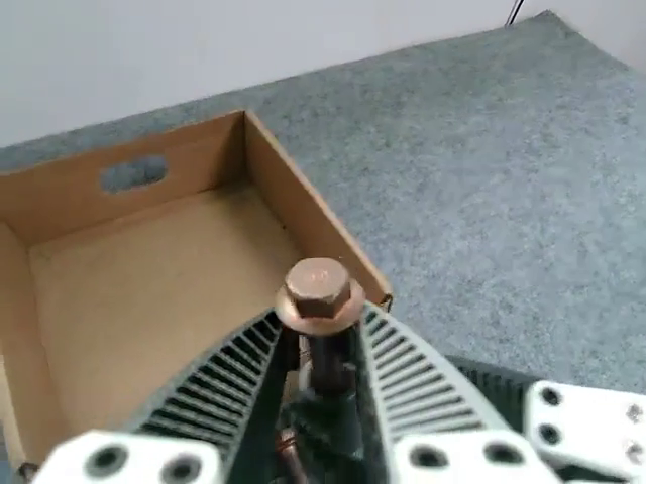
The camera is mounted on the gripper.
From the lens, the copper-coloured bolt at column 320, row 292 is about 0.110 m away.
The camera sees the spot at pixel column 107, row 414 at a depth of 0.256 m.
In the real scene, the copper-coloured bolt at column 320, row 292 and the spot at pixel column 203, row 360 are separated by 0.031 m, point to point.
A straight line from the spot at pixel column 150, row 77 to the spot at pixel column 107, row 414 would be 0.294 m long.
Of the spot at pixel column 564, row 417 and the spot at pixel column 450, row 463, the shallower in depth is the spot at pixel column 450, row 463.
The range from the camera to the spot at pixel column 182, row 150 is 0.337 m.
